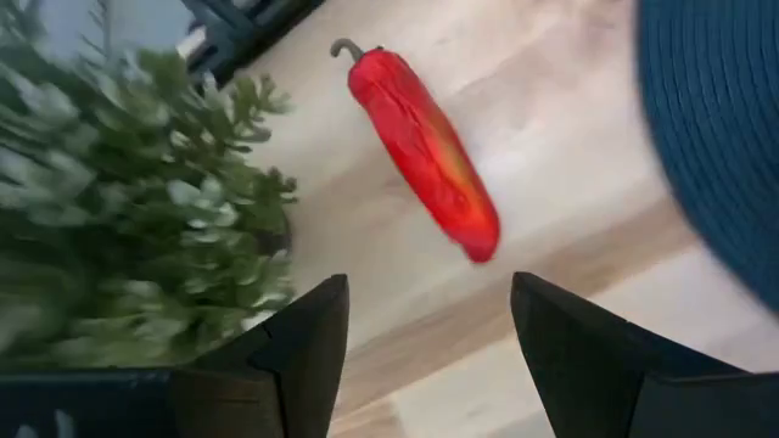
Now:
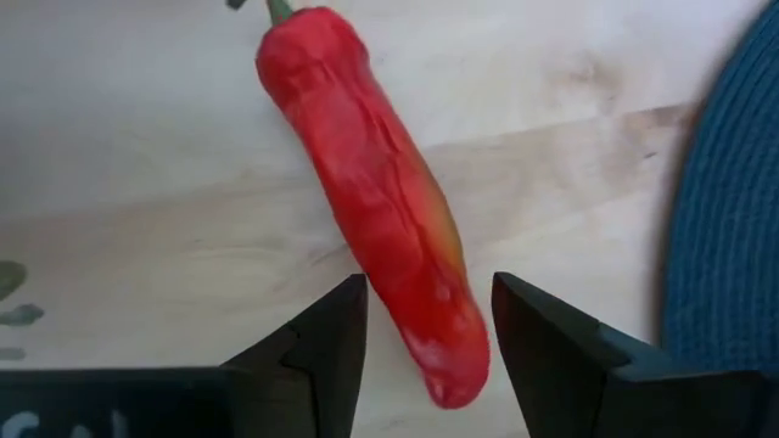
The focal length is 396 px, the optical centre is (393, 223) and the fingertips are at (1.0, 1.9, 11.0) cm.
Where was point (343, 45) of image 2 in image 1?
[385, 69]
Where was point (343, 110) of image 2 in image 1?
[389, 106]
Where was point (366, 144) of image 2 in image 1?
[403, 121]
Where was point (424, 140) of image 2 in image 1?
[450, 90]
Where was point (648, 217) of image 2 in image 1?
[624, 68]
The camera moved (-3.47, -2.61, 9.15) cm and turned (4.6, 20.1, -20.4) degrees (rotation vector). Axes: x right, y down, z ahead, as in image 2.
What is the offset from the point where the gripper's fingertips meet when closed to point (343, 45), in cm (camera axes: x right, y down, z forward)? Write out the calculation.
In image 1: (385, 69)
Lens distortion: small
Corrected for the turn = (385, 69) rotated by (-4.6, -20.1, 20.4) degrees = (296, 80)
Parallax in x = 296 − 343 = -47 px
Pixels from centre = 296 − 393 = -97 px
Depth = (focal length × move right − pixels from centre × move ahead) ÷ parallax = (396 × (-3.47) − (-97) × 9.15) ÷ (-47) = (-1374.12 − (-887.55)) ÷ (-47) = -486.57 ÷ (-47) = 10.4 cm
Right of the camera = (x − centre x) × depth ÷ focal length = (343 − 393) × 10.4 ÷ 396 = -1.3 cm
Down from the camera = (y − centre y) × depth ÷ focal length = (45 − 223) × 10.4 ÷ 396 = -4.7 cm
From the fingertips = (right, down, depth) − fingertips = (-1.3, -4.7, 10.4) − (1.0, 1.9, 11.0) = (-2.3, -6.6, -0.6) cm
Between the fingers? no
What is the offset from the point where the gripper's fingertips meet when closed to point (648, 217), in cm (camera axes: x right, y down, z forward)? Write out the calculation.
In image 1: (624, 68)
Lens distortion: small
Corrected for the turn = (624, 68) rotated by (-4.6, -20.1, 20.4) degrees = (490, 175)
Parallax in x = 490 − 648 = -158 px
Pixels from centre = 490 − 393 = 97 px
Depth = (focal length × move right − pixels from centre × move ahead) ÷ parallax = (396 × (-3.47) − 97 × 9.15) ÷ (-158) = (-1374.12 − 887.55) ÷ (-158) = -2261.67 ÷ (-158) = 14.3 cm
Right of the camera = (x − centre x) × depth ÷ focal length = (648 − 393) × 14.3 ÷ 396 = 9.2 cm
Down from the camera = (y − centre y) × depth ÷ focal length = (217 − 223) × 14.3 ÷ 396 = -0.2 cm
From the fingertips = (right, down, depth) − fingertips = (9.2, -0.2, 14.3) − (1.0, 1.9, 11.0) = (8.2, -2.1, 3.3) cm
Between the fingers? no
